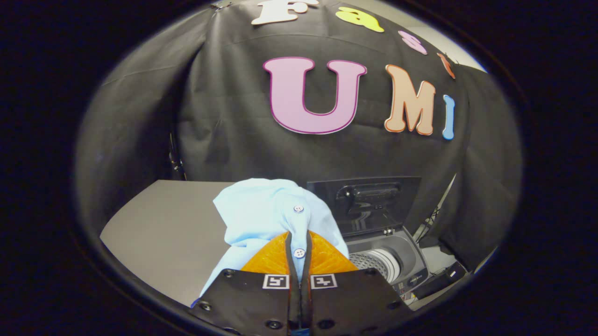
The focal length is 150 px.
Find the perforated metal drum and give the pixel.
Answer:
(375, 262)

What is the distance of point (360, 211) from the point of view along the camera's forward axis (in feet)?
1.255

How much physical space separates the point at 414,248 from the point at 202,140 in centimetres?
83.1

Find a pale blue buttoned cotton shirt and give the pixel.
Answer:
(261, 214)

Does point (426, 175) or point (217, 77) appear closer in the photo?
point (217, 77)

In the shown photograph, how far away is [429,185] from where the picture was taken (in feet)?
2.071

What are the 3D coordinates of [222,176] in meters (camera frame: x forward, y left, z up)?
(0.530, 0.311, -0.011)

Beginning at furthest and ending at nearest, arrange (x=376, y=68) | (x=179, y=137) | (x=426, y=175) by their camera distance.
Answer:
(x=426, y=175)
(x=179, y=137)
(x=376, y=68)

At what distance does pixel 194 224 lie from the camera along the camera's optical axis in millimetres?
246

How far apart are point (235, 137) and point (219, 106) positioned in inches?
5.64

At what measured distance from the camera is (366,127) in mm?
471

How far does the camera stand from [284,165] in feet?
1.746

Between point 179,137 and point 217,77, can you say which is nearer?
point 217,77

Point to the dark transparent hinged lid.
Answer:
(369,206)

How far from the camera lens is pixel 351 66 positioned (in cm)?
35.2

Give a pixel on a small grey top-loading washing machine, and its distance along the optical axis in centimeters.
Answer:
(397, 261), 35.8 centimeters

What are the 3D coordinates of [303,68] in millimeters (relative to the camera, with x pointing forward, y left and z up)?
(368, -1, 377)

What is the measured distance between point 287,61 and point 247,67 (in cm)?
13.3

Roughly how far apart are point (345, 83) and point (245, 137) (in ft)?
1.256

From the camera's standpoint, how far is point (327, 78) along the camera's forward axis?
1.268 ft

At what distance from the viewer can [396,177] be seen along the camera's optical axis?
1.143 ft
